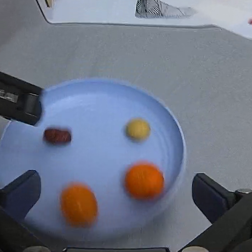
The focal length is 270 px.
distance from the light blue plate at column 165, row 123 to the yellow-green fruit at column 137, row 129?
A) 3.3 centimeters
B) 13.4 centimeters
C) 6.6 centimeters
A
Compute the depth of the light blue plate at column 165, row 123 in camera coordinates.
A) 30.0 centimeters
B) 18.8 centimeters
A
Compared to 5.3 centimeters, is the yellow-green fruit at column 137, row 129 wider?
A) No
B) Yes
A
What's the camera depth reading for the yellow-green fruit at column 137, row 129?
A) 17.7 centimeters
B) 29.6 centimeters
B
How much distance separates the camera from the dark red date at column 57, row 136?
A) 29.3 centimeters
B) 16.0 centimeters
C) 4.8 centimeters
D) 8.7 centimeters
A
